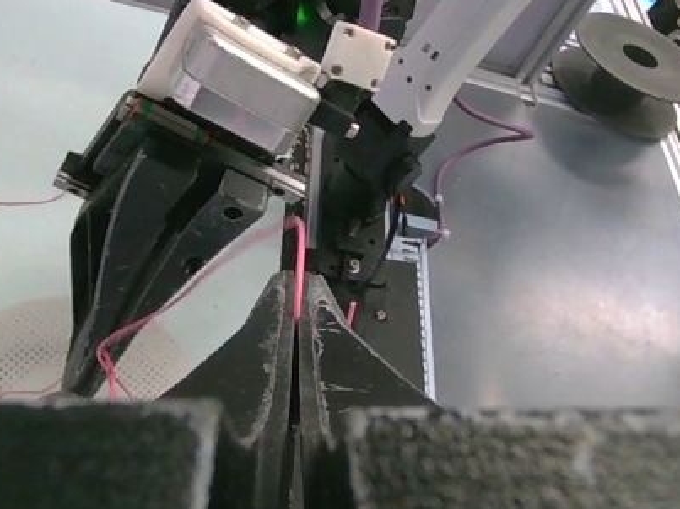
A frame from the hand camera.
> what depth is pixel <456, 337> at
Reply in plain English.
The camera sees pixel <456, 337> at a depth of 66 centimeters.
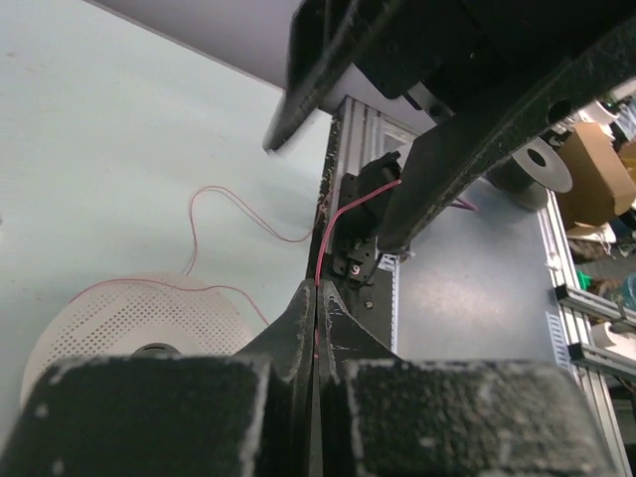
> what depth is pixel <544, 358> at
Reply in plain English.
The camera sees pixel <544, 358> at a depth of 68 centimeters.
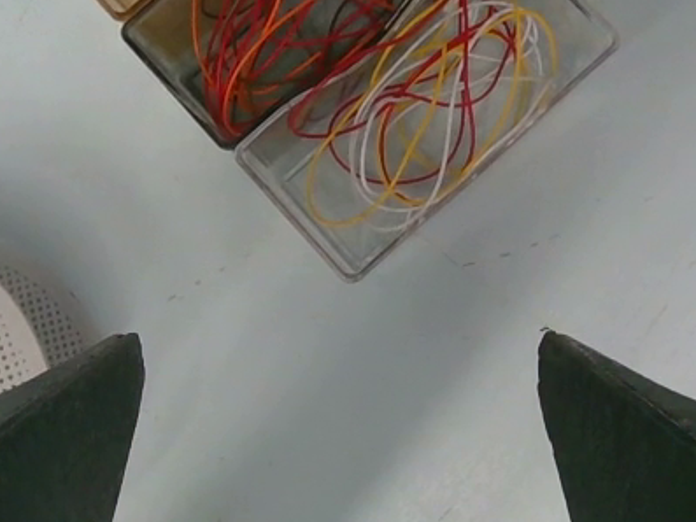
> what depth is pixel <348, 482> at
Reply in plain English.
The camera sees pixel <348, 482> at a depth of 35 centimeters.
